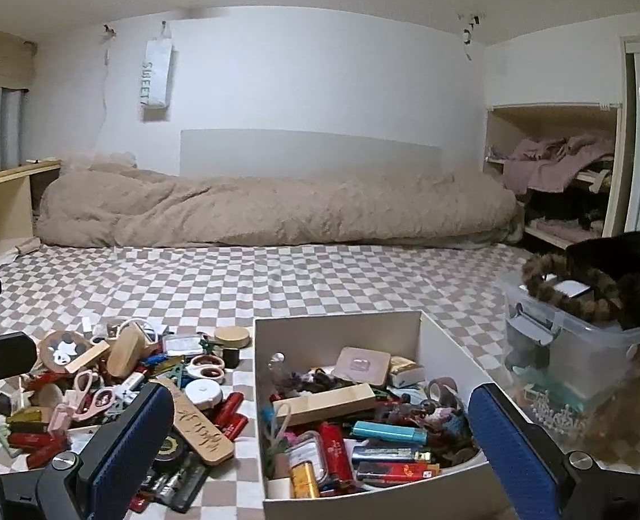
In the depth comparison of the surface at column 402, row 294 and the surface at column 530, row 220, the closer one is the surface at column 402, row 294.
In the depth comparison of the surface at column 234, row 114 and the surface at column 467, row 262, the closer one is the surface at column 467, row 262.
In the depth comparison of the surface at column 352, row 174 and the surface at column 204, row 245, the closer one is the surface at column 204, row 245.
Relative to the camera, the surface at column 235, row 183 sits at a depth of 4 ft.
